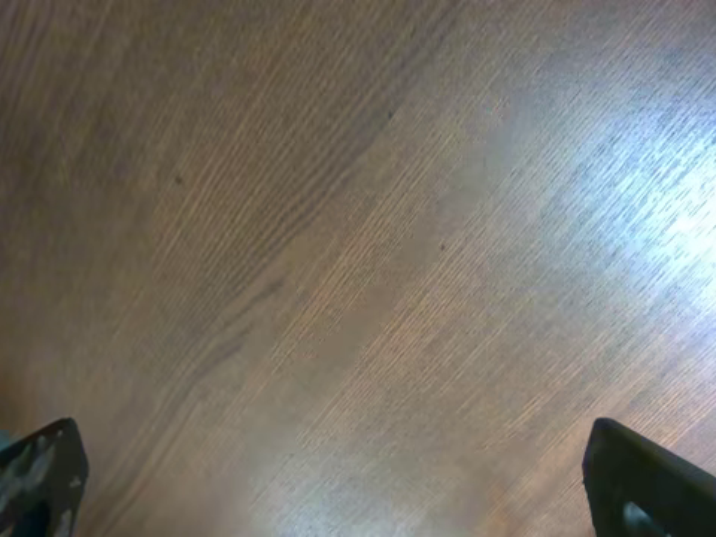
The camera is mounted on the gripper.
Q1. How far is the spot at pixel (588, 172) from me, looking through this camera, in cm? Just the number.
A1. 27.3

Q2. What depth would a depth sensor at the camera report for the spot at pixel (257, 343), in cm? Just the number.
A2. 30.4

Q3. Give me the range from the camera to the spot at pixel (669, 242). Give it in cm. Just the number.
A3. 28.8

